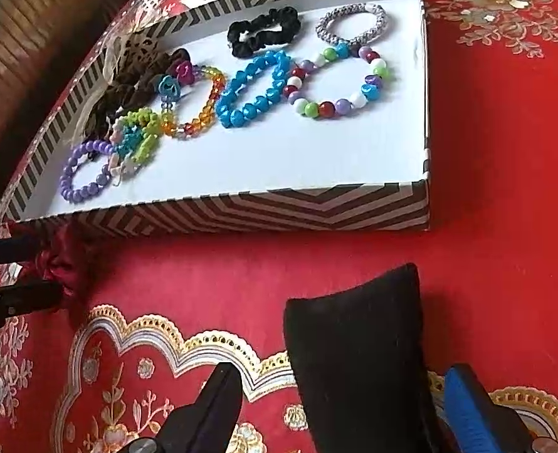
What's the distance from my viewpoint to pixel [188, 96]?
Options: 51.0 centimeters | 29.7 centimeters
29.7 centimeters
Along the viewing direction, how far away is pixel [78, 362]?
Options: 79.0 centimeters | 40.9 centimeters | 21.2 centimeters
21.2 centimeters
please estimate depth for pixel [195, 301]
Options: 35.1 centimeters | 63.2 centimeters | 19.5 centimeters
19.5 centimeters
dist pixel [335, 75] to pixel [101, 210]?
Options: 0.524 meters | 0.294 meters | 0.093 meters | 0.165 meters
0.165 meters
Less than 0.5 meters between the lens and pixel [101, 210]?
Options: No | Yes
Yes
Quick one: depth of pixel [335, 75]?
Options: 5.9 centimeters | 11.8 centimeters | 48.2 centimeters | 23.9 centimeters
23.9 centimeters
